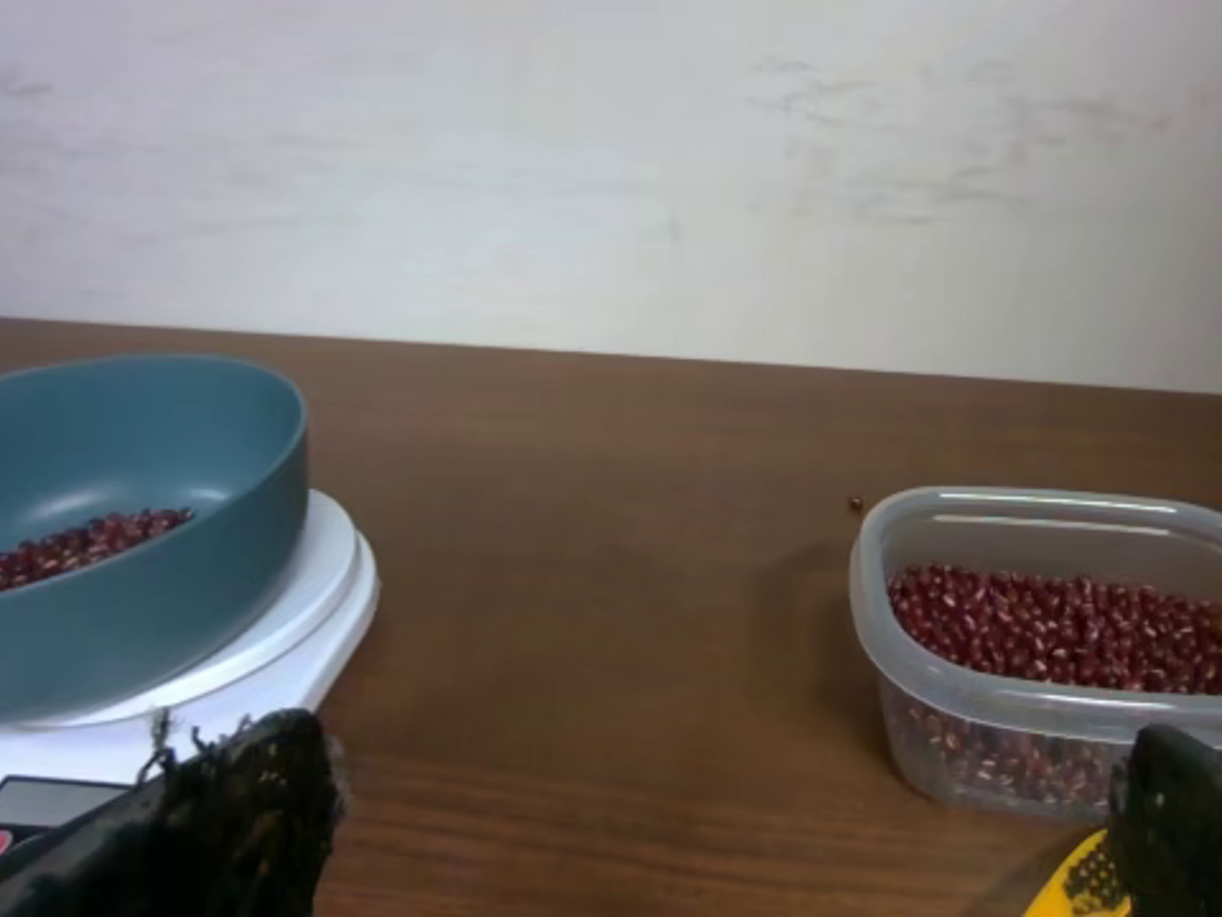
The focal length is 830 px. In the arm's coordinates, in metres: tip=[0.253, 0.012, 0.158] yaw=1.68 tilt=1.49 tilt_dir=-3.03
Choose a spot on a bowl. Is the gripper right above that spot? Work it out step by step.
Bowl: pixel (120, 434)
Where the gripper would land: below the picture
Offset right in the picture ≈ -0.264 m
Offset up in the picture ≈ 0.245 m
Picture right, in the arm's axes = (cos(yaw), sin(yaw)) = (cos(1.68), sin(1.68)) = (-0.109, 0.994)
Picture up, in the arm's axes = (-sin(yaw), cos(yaw)) = (-0.994, -0.109)
Move = offset right · picture right + offset up · picture up = -0.264 · (-0.109, 0.994) + 0.245 · (-0.994, -0.109) = (-0.215, -0.289) m
Goal = tip + move = (0.253, 0.012) + (-0.215, -0.289) = (0.038, -0.277) m
Distance to move = √((-0.215)² + (-0.289)²) = 0.360 m
Lined up (within 0.02 m)? 0.360 ≥ 0.02, so no
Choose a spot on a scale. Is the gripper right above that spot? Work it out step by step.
Scale: pixel (19, 778)
Where the gripper would land: below the picture
Offset right in the picture ≈ -0.225 m
Offset up in the picture ≈ 0.111 m
Picture right, in the arm's axes = (cos(yaw), sin(yaw)) = (cos(1.68), sin(1.68)) = (-0.109, 0.994)
Picture up, in the arm's axes = (-sin(yaw), cos(yaw)) = (-0.994, -0.109)
Move = offset right · picture right + offset up · picture up = -0.225 · (-0.109, 0.994) + 0.111 · (-0.994, -0.109) = (-0.086, -0.236) m
Goal = tip + move = (0.253, 0.012) + (-0.086, -0.236) = (0.167, -0.224) m
Distance to move = √((-0.086)² + (-0.236)²) = 0.251 m
Lined up (within 0.02 m)? 0.251 ≥ 0.02, so no
